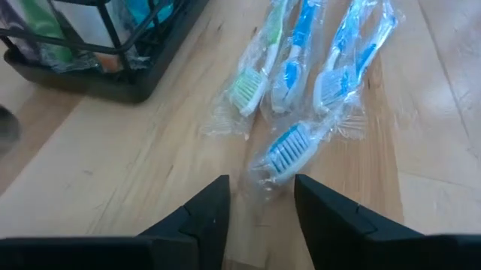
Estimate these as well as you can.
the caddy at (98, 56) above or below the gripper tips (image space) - Above.
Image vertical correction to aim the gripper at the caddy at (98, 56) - Up.
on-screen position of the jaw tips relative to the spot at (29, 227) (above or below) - Above.
